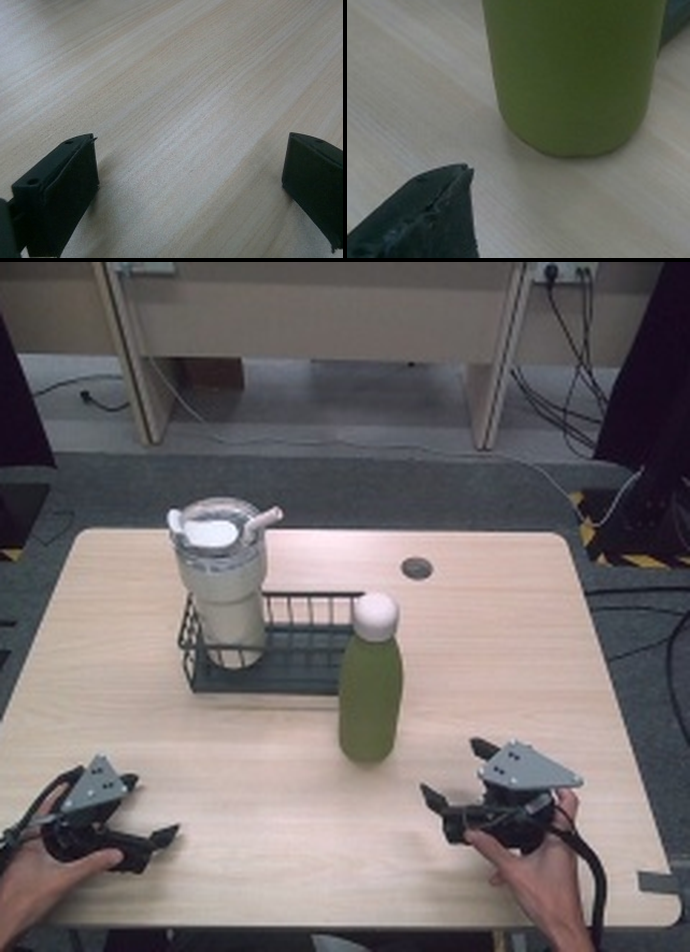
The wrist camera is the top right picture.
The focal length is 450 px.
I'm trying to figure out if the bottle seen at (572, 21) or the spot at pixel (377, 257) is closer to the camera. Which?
spot at pixel (377, 257)

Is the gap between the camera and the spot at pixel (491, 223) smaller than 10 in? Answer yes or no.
Yes.

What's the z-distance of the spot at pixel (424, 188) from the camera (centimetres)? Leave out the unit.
8.8

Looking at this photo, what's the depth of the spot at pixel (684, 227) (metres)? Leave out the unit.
0.170

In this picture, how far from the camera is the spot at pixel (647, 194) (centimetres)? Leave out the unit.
18.3

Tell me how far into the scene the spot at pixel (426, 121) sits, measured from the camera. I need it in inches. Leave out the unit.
8.9

